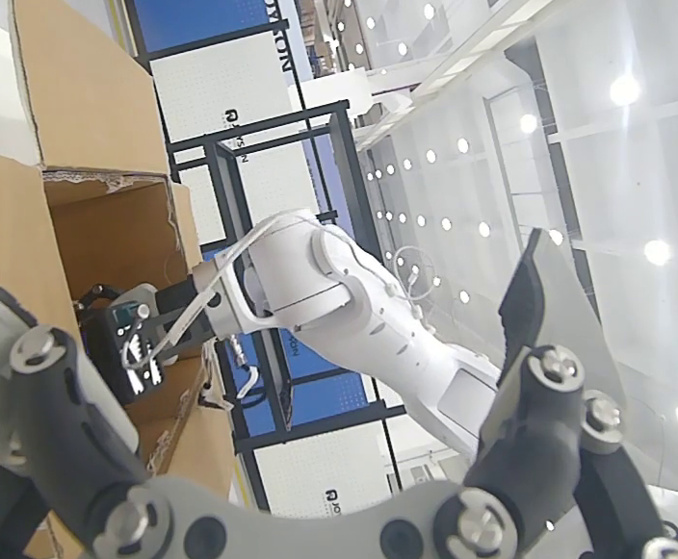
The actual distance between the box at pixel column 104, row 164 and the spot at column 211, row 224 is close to 3.1 meters.
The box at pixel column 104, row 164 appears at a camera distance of 0.3 meters.
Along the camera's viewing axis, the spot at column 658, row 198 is 4.6 meters out.
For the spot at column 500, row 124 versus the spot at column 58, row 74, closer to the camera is the spot at column 58, row 74.
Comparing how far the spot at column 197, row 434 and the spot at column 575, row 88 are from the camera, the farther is the spot at column 575, row 88.
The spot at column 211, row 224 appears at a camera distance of 3.3 meters.
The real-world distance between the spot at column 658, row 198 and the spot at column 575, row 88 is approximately 1.5 meters.
